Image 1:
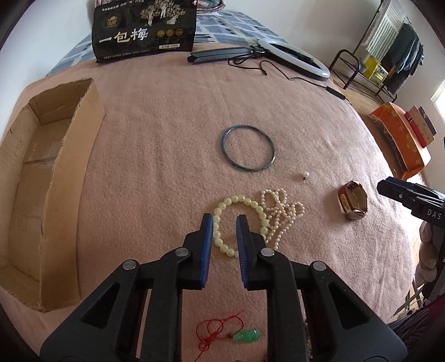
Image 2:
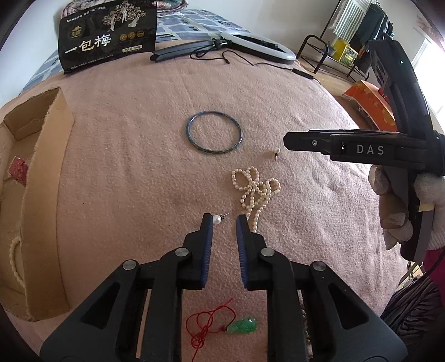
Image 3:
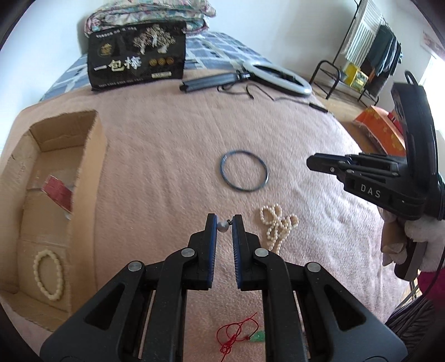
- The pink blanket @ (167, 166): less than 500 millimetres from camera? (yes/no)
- yes
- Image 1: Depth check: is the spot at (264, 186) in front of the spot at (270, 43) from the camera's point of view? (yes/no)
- yes
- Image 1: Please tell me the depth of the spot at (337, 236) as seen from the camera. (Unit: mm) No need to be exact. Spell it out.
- one hundred seventy-seven millimetres
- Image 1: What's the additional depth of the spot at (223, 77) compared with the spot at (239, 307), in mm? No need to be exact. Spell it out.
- one hundred fifty-five millimetres
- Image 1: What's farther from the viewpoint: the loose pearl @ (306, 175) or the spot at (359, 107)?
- the spot at (359, 107)
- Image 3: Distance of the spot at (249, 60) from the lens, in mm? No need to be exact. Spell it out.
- five hundred eight millimetres
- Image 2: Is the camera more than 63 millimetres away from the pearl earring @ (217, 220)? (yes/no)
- yes
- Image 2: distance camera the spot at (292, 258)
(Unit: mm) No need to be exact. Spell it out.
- one hundred fifty-one millimetres
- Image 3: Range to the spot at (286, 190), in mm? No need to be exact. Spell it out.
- two hundred thirty-five millimetres
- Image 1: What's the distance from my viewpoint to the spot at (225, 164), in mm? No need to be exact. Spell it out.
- one hundred ninety-three millimetres
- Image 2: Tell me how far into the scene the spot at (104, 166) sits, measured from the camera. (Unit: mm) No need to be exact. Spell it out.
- one hundred fifty-four millimetres
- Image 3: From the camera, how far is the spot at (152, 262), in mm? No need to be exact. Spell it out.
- one hundred forty-eight millimetres
